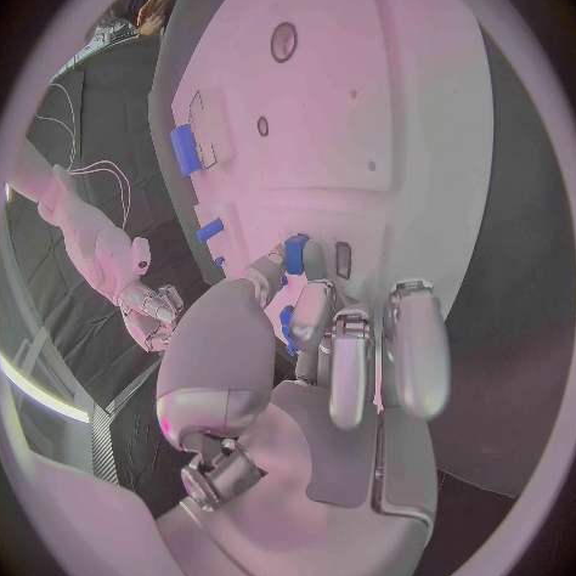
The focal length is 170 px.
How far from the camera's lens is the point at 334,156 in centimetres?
8.0

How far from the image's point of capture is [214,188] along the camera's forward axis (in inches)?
8.45

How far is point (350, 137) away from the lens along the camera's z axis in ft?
0.225

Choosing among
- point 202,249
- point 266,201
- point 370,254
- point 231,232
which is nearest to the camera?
point 370,254

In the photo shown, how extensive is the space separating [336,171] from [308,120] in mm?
30

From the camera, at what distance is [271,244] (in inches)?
6.94

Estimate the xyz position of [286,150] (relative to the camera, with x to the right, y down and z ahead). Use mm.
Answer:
(-2, -76, 100)

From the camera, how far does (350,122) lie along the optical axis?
64 millimetres

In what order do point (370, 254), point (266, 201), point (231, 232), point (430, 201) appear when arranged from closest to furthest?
point (430, 201) < point (370, 254) < point (266, 201) < point (231, 232)

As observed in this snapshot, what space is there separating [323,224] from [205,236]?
0.170 m

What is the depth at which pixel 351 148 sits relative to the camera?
2.80 inches

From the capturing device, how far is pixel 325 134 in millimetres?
77

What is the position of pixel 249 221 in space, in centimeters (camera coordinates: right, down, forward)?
(-4.6, -6.3, 18.9)

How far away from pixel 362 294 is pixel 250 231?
0.473ft

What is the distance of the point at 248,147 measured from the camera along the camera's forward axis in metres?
0.125

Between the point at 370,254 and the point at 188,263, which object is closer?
the point at 370,254

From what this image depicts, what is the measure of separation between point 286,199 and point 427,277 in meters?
0.113

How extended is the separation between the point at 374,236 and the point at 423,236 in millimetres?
28

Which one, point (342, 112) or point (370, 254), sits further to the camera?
point (370, 254)

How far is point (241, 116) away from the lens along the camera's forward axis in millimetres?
111

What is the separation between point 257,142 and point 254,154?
10mm

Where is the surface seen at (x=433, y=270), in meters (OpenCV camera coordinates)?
(0.084, -0.008, 0.074)

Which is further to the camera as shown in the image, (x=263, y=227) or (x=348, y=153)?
(x=263, y=227)
